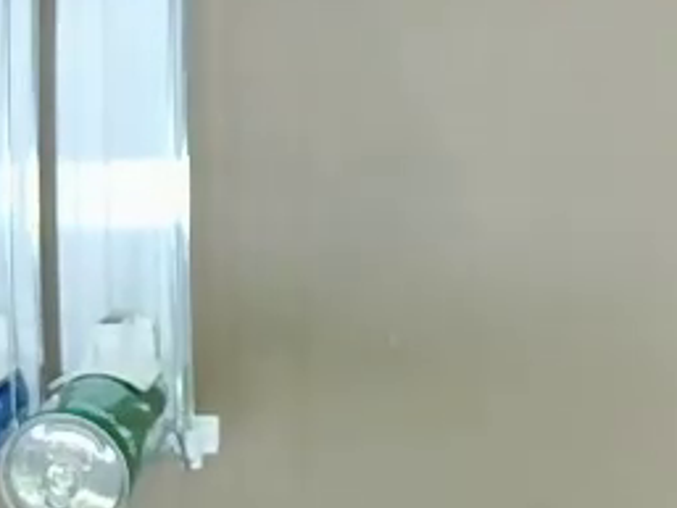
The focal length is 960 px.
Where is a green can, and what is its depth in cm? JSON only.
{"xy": [75, 456], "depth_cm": 35.9}
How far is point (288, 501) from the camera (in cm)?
50.6
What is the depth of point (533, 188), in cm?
48.6
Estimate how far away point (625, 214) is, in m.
0.487
